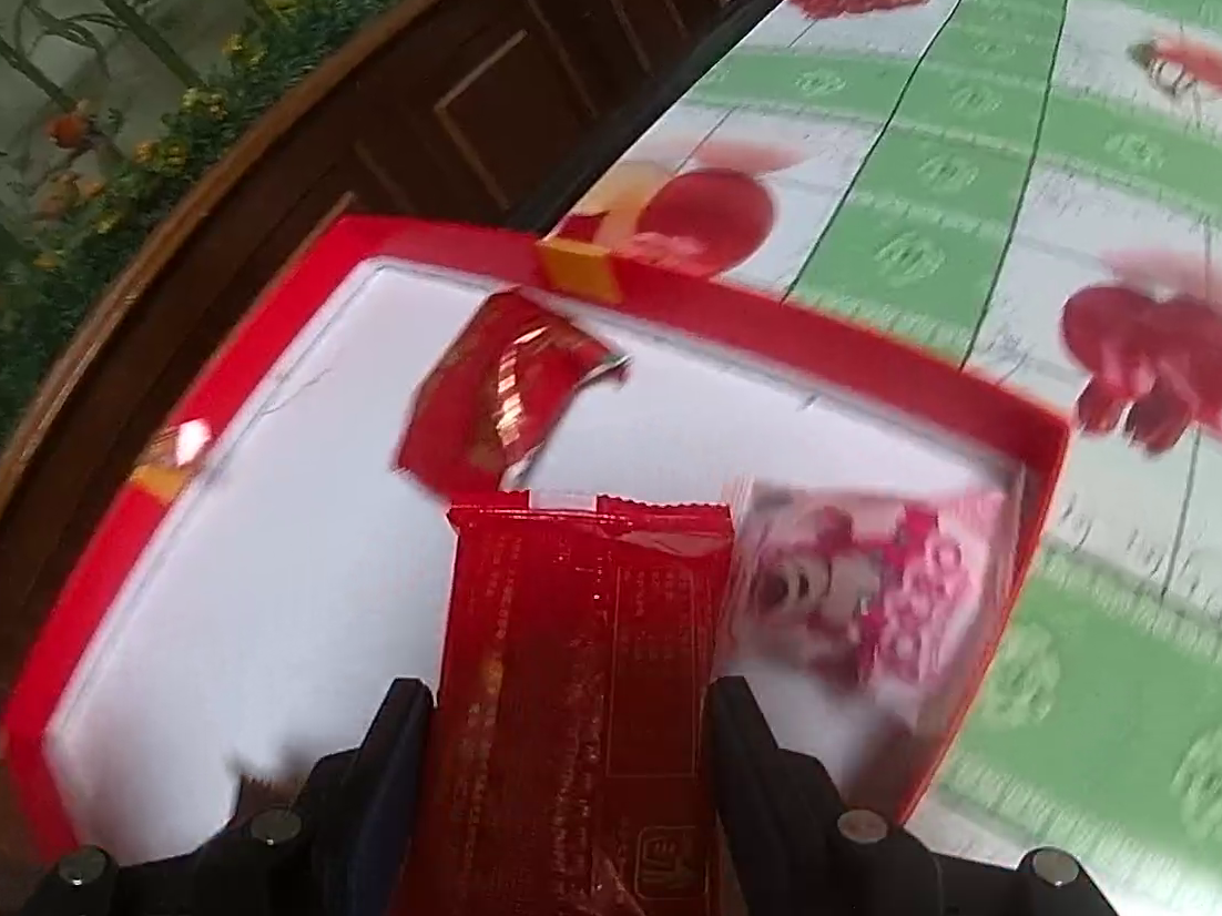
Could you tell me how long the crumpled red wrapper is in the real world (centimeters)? ~6.1 cm
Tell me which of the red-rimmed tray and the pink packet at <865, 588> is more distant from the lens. the red-rimmed tray
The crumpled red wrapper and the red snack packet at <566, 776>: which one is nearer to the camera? the red snack packet
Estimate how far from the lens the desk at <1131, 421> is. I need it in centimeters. ~12.4 cm
